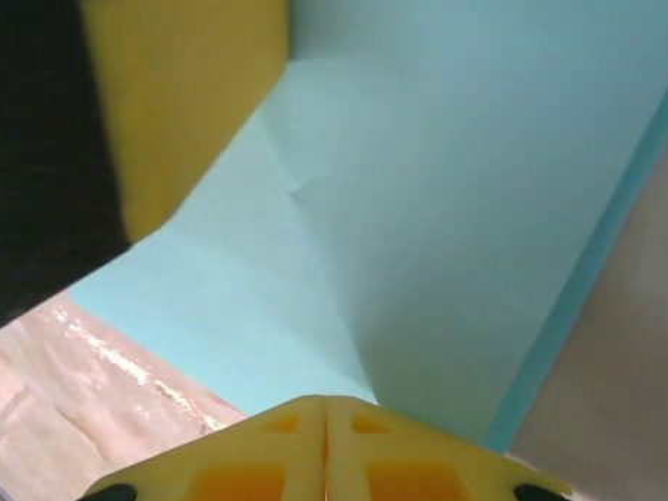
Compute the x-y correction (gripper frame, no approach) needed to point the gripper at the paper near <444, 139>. To line the gripper up with the paper near <444, 139> in its own frame, it should move 16mm right and 45mm up.
